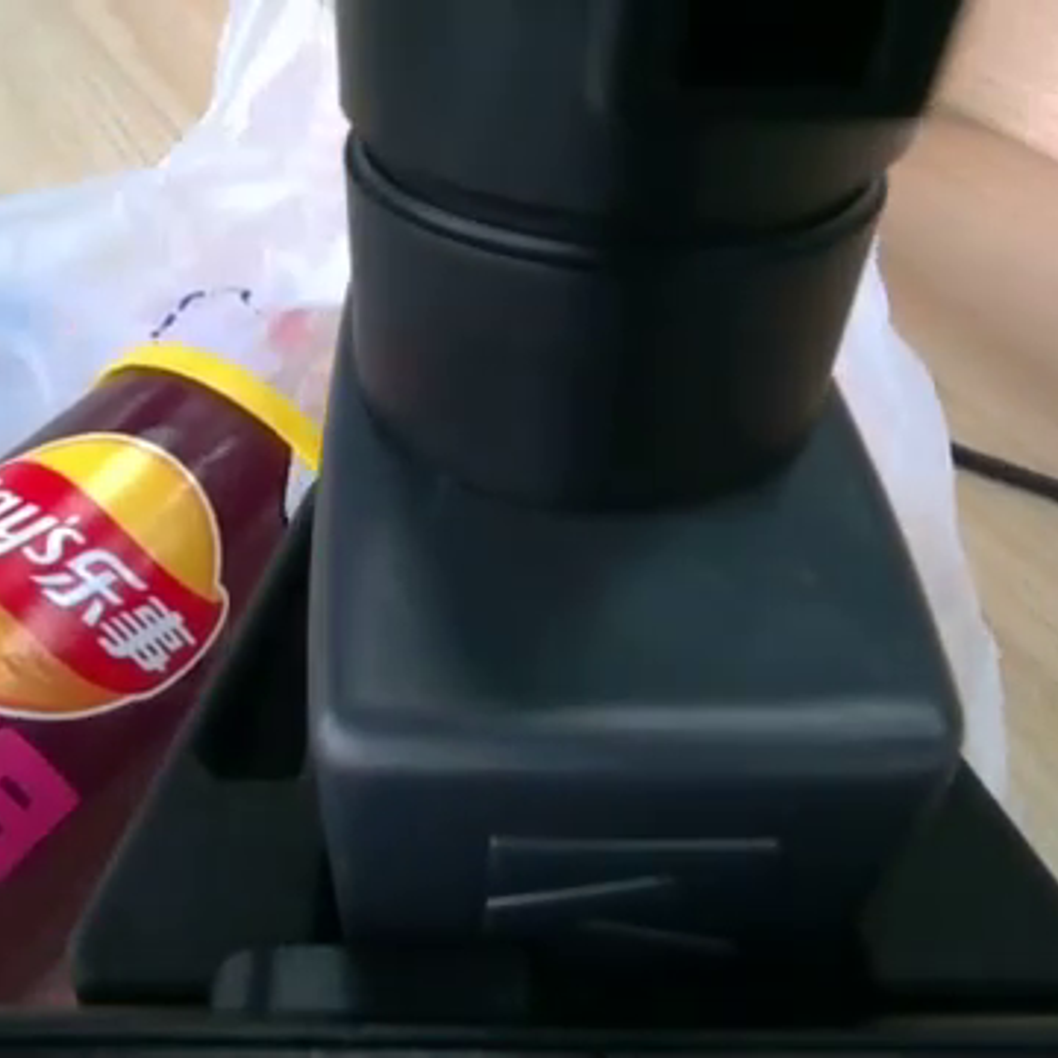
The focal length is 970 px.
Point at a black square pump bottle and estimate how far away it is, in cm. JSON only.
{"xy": [636, 706], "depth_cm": 5.6}
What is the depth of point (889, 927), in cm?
7.1
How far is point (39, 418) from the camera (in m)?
0.21
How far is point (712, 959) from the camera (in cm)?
6.8
